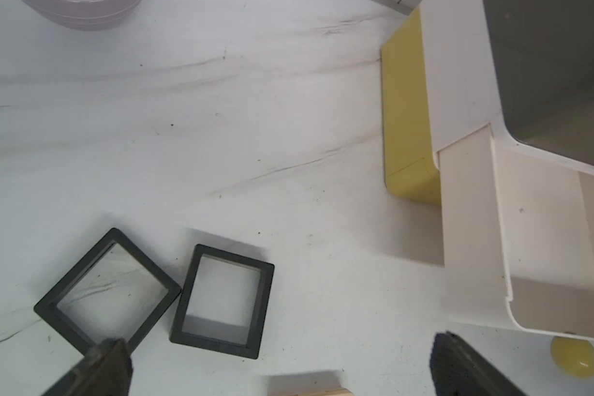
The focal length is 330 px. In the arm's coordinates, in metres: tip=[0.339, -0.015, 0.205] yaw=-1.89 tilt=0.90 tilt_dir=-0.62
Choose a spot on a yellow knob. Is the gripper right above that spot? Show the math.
Yellow knob: at (576, 357)
Going straight down, the gripper lands at: (189, 318)
Offset right in the picture ≈ 0.389 m
Offset up in the picture ≈ -0.041 m
Picture right, in the arm's axes = (cos(yaw), sin(yaw)) = (cos(-1.89), sin(-1.89)) = (-0.314, -0.949)
Picture up, in the arm's axes = (-sin(yaw), cos(yaw)) = (0.949, -0.314)
Move = offset right · picture right + offset up · picture up = 0.389 · (-0.314, -0.949) + (-0.041) · (0.949, -0.314) = (-0.161, -0.356) m
Target = tip + move = (0.339, -0.015) + (-0.161, -0.356) = (0.178, -0.371) m
Length of the move = √((-0.161)² + (-0.356)²) = 0.391 m
Lined up (within 0.02 m)? 0.391 ≥ 0.02, so no
